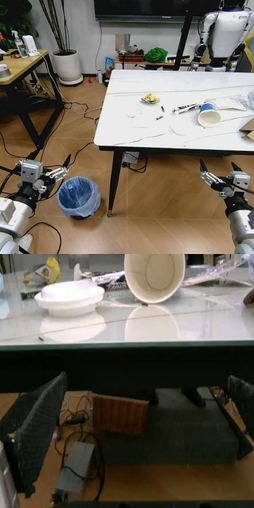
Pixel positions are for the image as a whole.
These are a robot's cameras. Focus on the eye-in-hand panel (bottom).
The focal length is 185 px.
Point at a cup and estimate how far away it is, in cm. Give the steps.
Position in the image: (154, 269)
Endpoints: (124, 270), (184, 270)
Size in pixels = 184 − 124 = 60 px
True size ≈ 9.2 cm
Distance from the camera = focal length × true size / size in pixels = 185 × 9.2 / 60 = 28.4 cm
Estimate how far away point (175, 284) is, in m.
0.281
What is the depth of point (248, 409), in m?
0.102
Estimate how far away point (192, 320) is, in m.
0.223
